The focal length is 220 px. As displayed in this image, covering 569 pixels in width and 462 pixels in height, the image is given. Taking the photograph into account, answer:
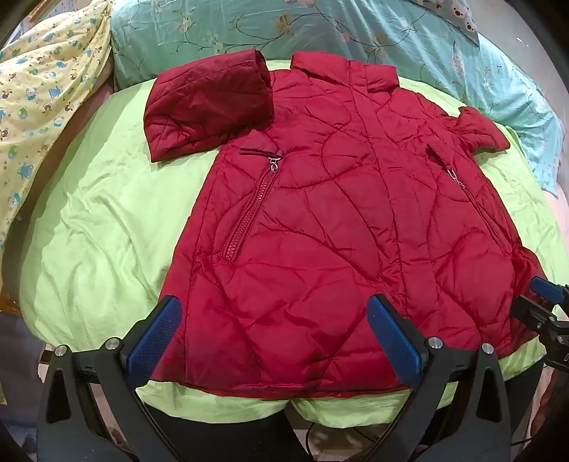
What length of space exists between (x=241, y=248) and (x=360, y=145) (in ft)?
0.754

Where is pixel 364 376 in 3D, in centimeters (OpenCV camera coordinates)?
(7.9, 12.7, 15.3)

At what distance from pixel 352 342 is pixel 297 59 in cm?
54.5

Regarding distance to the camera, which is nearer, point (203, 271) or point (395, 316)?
point (395, 316)

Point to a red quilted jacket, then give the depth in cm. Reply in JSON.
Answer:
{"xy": [320, 198], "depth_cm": 24.4}

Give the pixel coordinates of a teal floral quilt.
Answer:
(355, 32)

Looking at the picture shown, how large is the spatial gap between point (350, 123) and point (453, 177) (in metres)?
0.198

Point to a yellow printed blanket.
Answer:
(46, 99)

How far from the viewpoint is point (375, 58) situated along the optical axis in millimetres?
415

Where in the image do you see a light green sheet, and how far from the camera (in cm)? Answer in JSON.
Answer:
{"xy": [92, 227], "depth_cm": 26.8}

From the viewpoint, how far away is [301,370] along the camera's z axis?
159 millimetres

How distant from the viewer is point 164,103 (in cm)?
27.0

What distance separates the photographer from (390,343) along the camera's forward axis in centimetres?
7.9

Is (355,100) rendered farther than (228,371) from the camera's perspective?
Yes

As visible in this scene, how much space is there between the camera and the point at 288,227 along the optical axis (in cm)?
22.6

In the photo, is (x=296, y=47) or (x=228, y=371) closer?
(x=228, y=371)

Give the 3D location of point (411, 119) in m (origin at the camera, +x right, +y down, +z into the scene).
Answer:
(0.284, -0.237, 0.347)

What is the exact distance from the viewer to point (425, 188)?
0.845ft

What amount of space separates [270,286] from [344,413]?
6.07 inches

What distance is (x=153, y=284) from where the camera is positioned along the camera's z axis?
22.1 centimetres

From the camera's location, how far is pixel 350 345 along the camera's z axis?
6.56 inches
